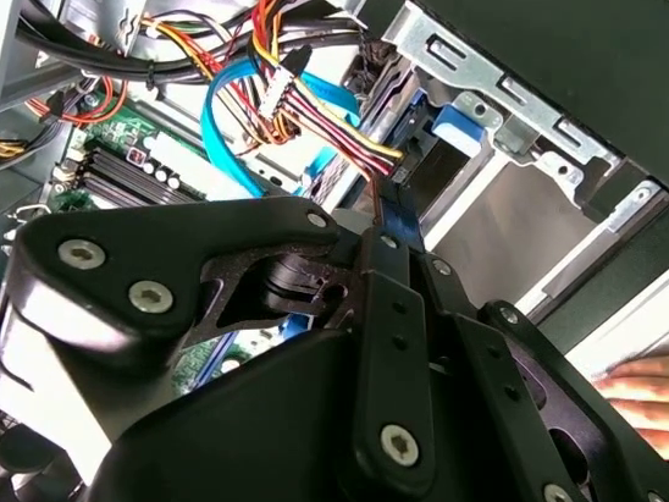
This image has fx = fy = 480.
From the viewpoint of this photo, the spot at pixel (383, 225) is thirteen centimetres away.
The distance between the lens and the spot at pixel (629, 37) is twelve centimetres.
Measured from the camera, the spot at pixel (342, 297) sits behind the spot at pixel (309, 437) by five centimetres.
From where the picture was taken, the spot at pixel (215, 418) is about seven centimetres away.
